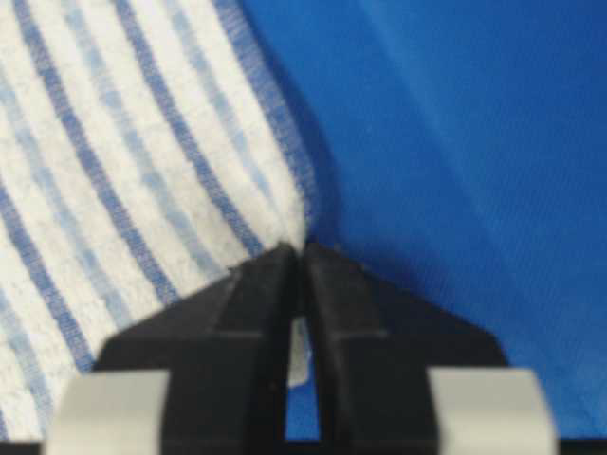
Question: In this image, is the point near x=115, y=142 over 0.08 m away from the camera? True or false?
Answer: True

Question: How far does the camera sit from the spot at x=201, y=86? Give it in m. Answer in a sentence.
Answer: Looking through the camera, the spot at x=201, y=86 is about 0.170 m away.

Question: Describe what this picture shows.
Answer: A dark gripper is at the edge of a pale cloth with blue stripes, which lies on a plain blue surface.

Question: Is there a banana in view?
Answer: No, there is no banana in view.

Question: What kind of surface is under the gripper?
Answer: It is a smooth, plain blue surface that looks like fabric.

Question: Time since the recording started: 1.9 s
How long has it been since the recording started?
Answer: It has been 1.9 seconds since the recording started.

